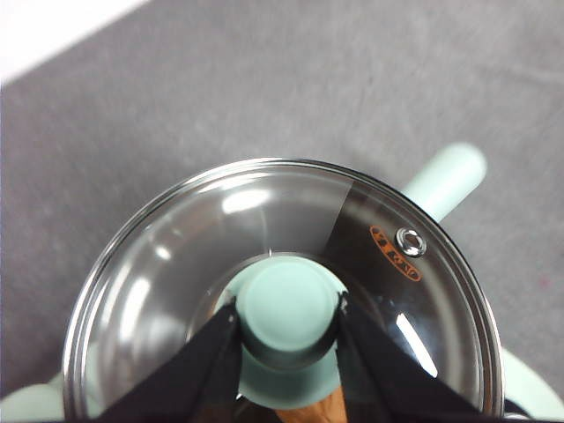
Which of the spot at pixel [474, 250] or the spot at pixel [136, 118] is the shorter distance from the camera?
The spot at pixel [474, 250].
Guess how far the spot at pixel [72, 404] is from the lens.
0.139 metres.
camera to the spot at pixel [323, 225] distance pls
0.189 metres.
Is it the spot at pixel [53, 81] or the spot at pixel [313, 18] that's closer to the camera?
The spot at pixel [53, 81].
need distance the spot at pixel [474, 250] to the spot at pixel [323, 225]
0.217 metres.
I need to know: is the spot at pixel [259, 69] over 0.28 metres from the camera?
Yes.
